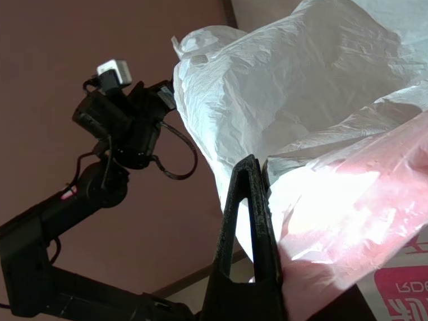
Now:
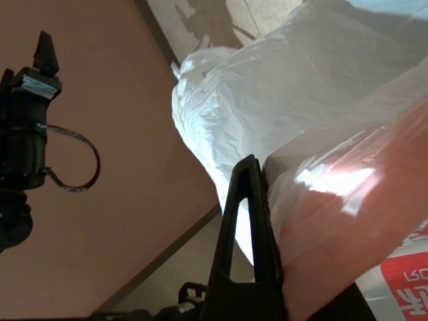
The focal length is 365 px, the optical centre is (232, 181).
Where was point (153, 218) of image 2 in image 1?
[203, 236]
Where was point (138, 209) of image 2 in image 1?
[194, 224]
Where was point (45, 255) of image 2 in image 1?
[110, 238]
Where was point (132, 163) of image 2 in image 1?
[199, 182]
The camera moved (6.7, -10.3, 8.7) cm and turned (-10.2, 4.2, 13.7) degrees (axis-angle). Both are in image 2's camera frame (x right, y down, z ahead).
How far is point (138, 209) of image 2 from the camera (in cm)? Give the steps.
Same point in image 1: (194, 224)
Lens distortion: small
With the camera's turn undone = (194, 224) rotated by (10.2, -4.2, -13.7) degrees = (171, 170)
Disparity in y = 170 − 209 = -39 px
Pixels from centre = 170 − 181 = -11 px
Depth = (focal length × move down − pixels from centre × move ahead) ÷ disparity = (365 × (-10.3) − (-11) × 8.7) ÷ (-39) = (-3759.5 − (-95.7)) ÷ (-39) = -3663.8 ÷ (-39) = 93.9 cm
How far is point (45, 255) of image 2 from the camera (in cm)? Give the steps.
Same point in image 1: (110, 238)
Lens distortion: small
With the camera's turn undone = (110, 238) rotated by (10.2, -4.2, -13.7) degrees = (92, 204)
Disparity in y = 204 − 255 = -51 px
Pixels from centre = 204 − 181 = 23 px
Depth = (focal length × move down − pixels from centre × move ahead) ÷ disparity = (365 × (-10.3) − 23 × 8.7) ÷ (-51) = (-3759.5 − 200.1) ÷ (-51) = -3959.6 ÷ (-51) = 77.6 cm
